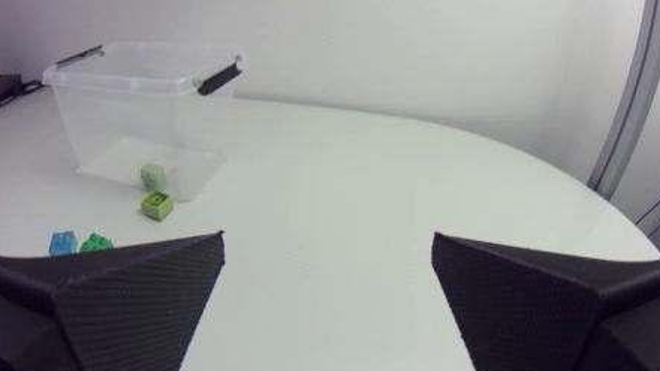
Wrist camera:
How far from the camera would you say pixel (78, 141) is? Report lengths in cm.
That's 42 cm.
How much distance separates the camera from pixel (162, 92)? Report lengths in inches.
Looks like 13 in.
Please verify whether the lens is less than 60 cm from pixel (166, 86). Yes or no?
yes
